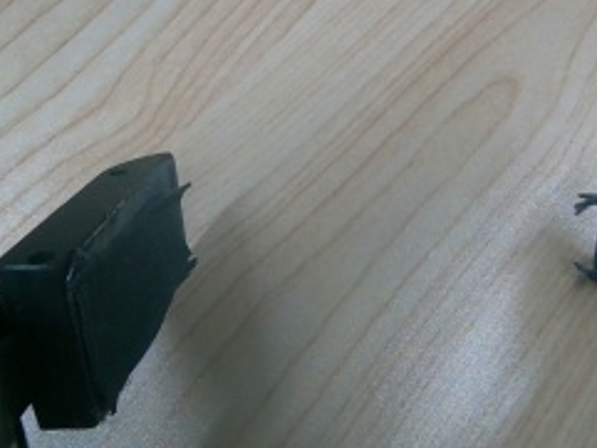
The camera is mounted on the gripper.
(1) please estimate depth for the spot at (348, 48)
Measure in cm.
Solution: 12.1 cm
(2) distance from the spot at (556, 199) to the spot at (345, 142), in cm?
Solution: 4.4 cm
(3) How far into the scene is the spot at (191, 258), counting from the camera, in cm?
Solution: 10.6 cm
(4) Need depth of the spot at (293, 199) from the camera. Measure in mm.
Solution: 108 mm
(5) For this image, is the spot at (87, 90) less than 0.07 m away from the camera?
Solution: no
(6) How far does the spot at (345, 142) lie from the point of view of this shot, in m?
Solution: 0.112 m
